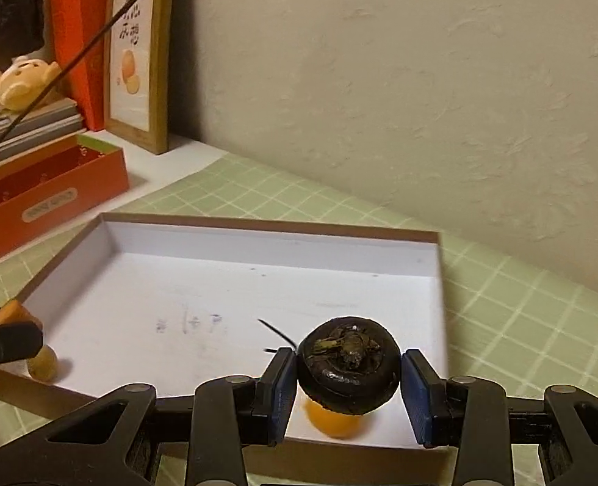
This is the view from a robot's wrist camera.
nearest to cam (the counter at (563, 317)|the dark fruit at (348, 373)) ... the dark fruit
nearer item, the surface at (160, 422) vs the surface at (53, 214) ... the surface at (160, 422)
closer to camera (the surface at (472, 446) vs the surface at (382, 141)) ... the surface at (472, 446)
line length the counter at (563, 317) to the dark fruit at (348, 373) ... 28.1 cm
direct distance the surface at (3, 39)–the surface at (382, 141) ... 115.9 cm
camera-to-surface at (467, 218) distance ... 44.8 cm
camera-nearest of the surface at (240, 33) and the surface at (3, 39) ... the surface at (240, 33)
